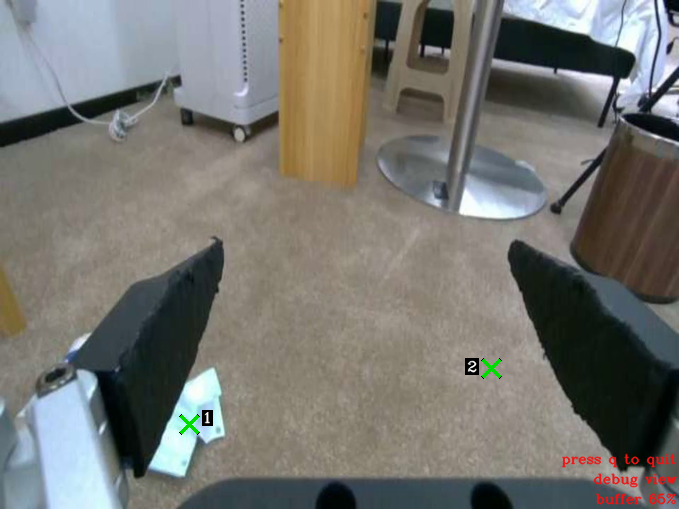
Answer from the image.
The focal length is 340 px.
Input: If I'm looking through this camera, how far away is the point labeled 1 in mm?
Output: It's 417 mm away.
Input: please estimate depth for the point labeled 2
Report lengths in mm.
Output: 564 mm or so.
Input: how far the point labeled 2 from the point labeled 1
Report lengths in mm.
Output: Looks like 459 mm.
